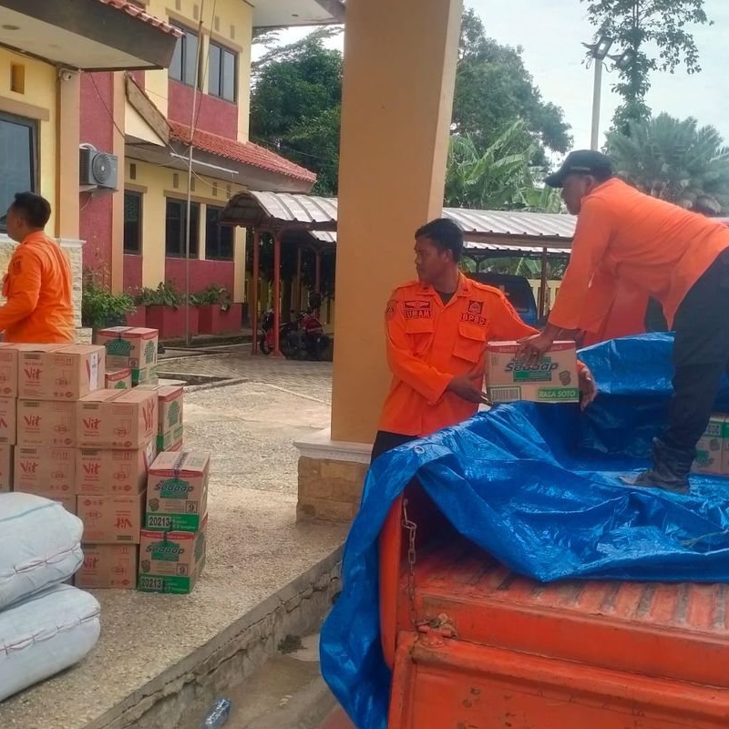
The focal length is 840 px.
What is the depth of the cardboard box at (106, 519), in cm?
344.3
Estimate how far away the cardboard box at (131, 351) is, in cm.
414.5
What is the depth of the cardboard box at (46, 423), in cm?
342.8
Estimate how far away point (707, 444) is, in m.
3.654
